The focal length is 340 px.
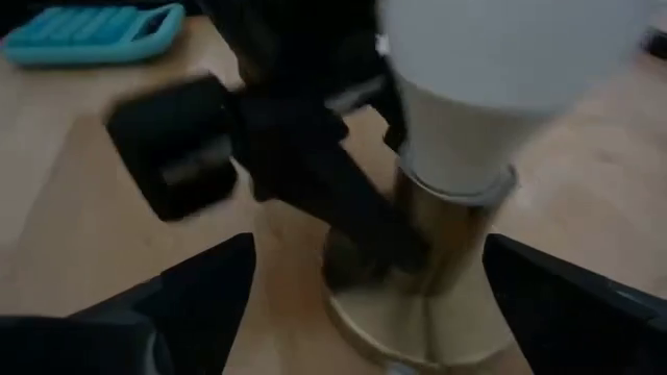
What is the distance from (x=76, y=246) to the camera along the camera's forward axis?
7.19 inches

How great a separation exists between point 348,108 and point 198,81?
0.07 metres

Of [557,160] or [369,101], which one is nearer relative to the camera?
[369,101]

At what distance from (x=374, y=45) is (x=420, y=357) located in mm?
136

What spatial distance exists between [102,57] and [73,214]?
0.20m

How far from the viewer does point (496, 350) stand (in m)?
0.15

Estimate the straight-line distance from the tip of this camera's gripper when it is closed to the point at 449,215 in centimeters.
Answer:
2.9

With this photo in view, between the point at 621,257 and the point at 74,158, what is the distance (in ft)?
1.13

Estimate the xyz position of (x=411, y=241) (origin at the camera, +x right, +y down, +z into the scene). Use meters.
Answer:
(0.028, 0.019, 0.129)

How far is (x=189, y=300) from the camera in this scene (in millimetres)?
70

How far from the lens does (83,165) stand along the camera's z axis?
230 mm

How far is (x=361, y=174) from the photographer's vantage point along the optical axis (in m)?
0.14

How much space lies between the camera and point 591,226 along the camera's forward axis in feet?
0.66

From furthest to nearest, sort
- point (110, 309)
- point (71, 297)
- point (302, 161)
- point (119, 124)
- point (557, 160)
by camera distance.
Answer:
point (557, 160), point (71, 297), point (302, 161), point (119, 124), point (110, 309)

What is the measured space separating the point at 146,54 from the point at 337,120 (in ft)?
0.96

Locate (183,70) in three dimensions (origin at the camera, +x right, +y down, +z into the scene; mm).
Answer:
(-149, -118, 333)

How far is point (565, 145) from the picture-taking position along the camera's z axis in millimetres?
259

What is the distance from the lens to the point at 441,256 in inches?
5.20

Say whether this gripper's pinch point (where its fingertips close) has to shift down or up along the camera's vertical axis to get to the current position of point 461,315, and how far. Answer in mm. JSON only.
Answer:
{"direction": "down", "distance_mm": 38}

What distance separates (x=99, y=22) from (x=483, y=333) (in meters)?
0.44

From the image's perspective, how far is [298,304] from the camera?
16.2 centimetres

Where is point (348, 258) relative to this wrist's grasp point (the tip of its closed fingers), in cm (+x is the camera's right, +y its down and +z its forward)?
(-0.5, 1.5, 6.0)

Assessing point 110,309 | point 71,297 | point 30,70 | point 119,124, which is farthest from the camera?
point 30,70

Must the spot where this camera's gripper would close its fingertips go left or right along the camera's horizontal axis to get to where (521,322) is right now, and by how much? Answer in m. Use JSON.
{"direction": "right", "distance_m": 0.037}

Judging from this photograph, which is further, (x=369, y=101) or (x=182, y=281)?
(x=369, y=101)

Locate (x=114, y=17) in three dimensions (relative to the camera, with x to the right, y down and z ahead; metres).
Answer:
(-0.241, -0.188, 0.367)

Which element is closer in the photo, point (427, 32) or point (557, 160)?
point (427, 32)
